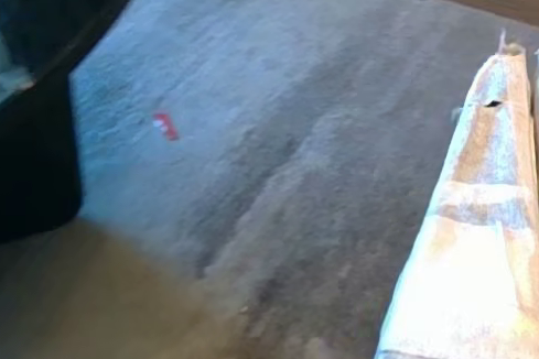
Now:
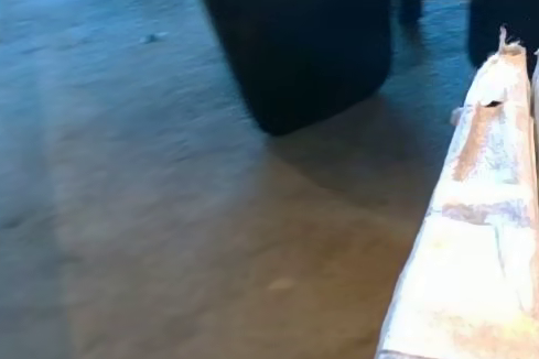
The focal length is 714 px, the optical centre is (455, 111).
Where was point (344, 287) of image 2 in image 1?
[178, 300]
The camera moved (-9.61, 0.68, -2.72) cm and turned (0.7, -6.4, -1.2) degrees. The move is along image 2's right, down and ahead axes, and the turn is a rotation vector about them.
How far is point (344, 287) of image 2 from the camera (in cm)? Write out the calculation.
In image 1: (178, 300)
Lens distortion: small
With the camera's turn undone = (178, 300) rotated by (-0.7, 6.4, 1.2) degrees = (262, 298)
Parallax in x = 262 - 344 = -82 px
Pixels from centre = 262 - 455 = -193 px
Depth = (focal length × move right - pixels from centre × move ahead) / parallax = (714 × (-9.61) - (-193) × (-2.72)) / (-82) = (-6861.54 - 524.96) / (-82) = -7386.5 / (-82) = 90.1 cm
